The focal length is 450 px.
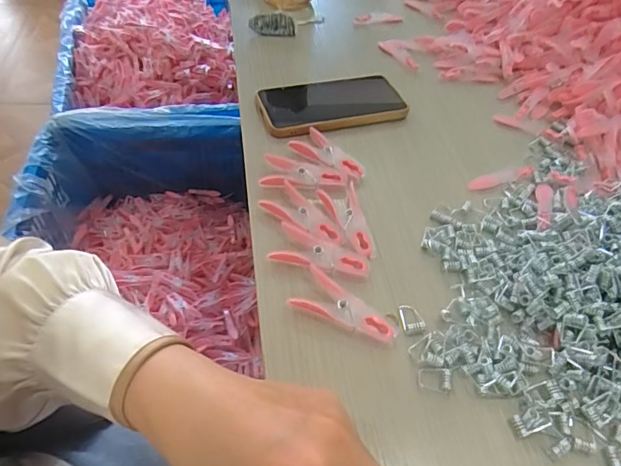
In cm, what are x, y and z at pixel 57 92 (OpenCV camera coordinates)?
(-56.9, -31.6, 103.1)

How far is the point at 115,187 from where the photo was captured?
107.0cm

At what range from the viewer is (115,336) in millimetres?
257

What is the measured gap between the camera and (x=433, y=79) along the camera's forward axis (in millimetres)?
549

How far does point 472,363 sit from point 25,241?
0.330 metres

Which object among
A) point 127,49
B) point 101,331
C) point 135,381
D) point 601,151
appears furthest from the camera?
point 127,49

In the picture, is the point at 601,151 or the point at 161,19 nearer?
the point at 601,151

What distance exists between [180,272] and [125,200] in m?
0.310

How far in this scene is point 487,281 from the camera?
1.159 ft

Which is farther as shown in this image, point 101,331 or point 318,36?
point 318,36

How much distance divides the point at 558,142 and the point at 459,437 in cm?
35.1

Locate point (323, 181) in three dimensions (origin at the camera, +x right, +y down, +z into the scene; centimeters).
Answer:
(1.2, -4.7, 41.0)

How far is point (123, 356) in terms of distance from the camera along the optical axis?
0.245 m

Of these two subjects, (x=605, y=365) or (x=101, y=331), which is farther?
(x=605, y=365)

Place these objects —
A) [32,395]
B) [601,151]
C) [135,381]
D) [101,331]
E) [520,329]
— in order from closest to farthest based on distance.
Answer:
[135,381] → [101,331] → [32,395] → [520,329] → [601,151]

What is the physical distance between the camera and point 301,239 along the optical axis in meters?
0.362

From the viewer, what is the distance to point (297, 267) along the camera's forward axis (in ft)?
1.162

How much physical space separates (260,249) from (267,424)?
0.172 metres

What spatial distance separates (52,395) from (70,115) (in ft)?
2.663

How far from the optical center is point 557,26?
1.906 ft

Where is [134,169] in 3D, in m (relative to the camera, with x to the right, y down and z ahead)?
(-0.404, -0.147, 1.052)

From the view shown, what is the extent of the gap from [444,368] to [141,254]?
0.761 metres

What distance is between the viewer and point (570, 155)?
0.471 metres
